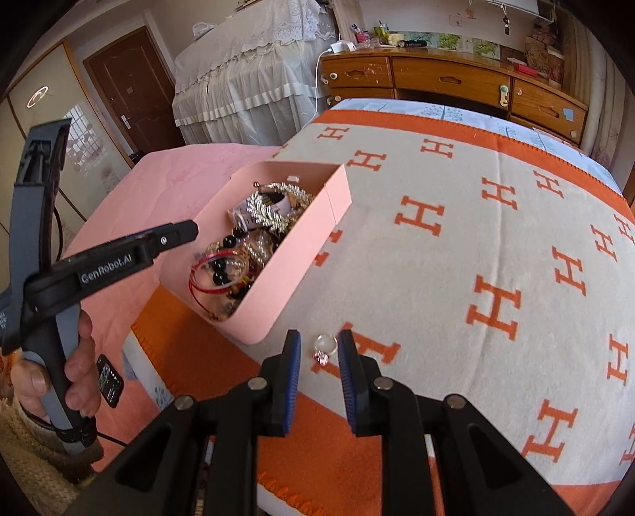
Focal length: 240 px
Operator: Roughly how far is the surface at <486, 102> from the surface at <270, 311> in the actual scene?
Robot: ~104.4 cm
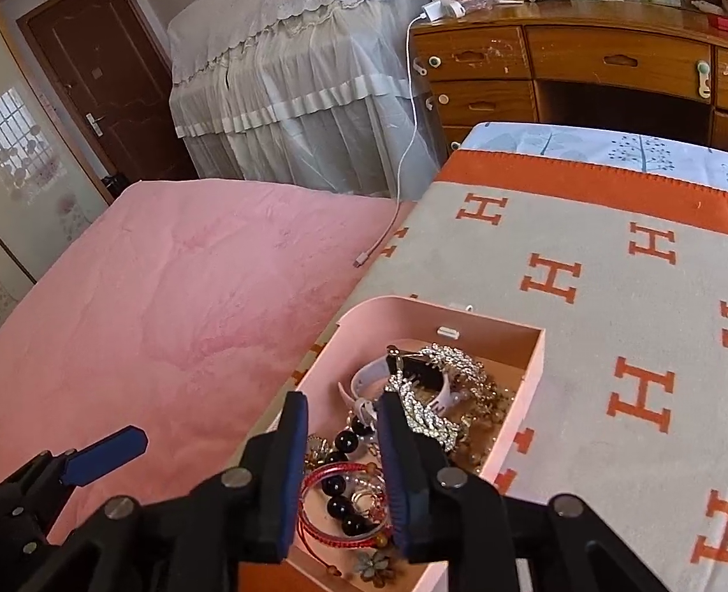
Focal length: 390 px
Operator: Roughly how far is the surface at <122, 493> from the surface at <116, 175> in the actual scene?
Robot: ~266.3 cm
